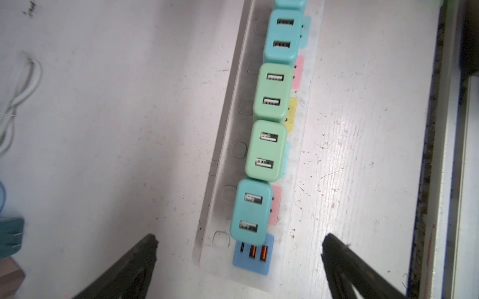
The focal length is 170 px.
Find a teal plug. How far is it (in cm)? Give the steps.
Location: (251, 209)
Edge pixels: (233, 209), (269, 215)
Size in pixels = sqrt((269 - 233)^2 + (215 - 209)^2) = 36 px
Real size: about 2.5 cm
Depth = focal length * real size / size in pixels = 170 * 2.5 / 36 = 11.8 cm
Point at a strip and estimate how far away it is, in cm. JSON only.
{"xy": [220, 166], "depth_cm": 17.0}
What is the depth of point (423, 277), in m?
0.17
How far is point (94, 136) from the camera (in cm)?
22.6
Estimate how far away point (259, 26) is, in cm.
18.1
